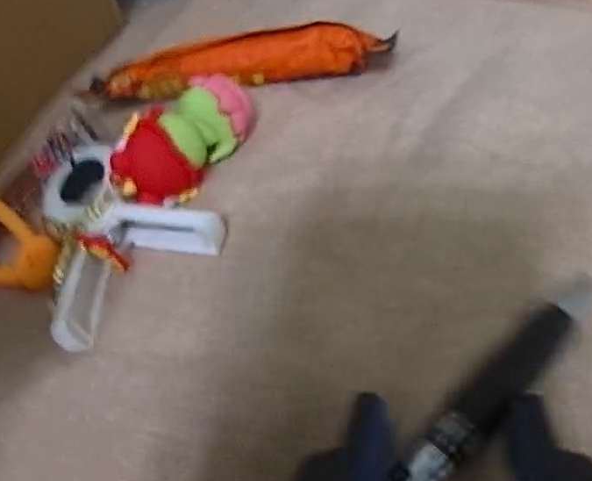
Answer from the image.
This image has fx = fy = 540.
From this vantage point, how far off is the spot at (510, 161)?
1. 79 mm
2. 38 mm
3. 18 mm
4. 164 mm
4
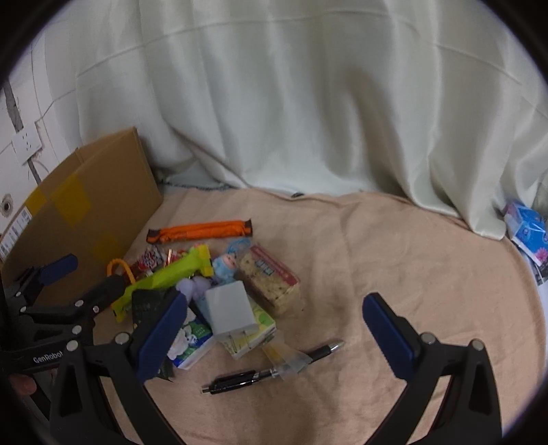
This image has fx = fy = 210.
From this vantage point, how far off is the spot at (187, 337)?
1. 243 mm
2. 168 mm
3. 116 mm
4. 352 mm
2
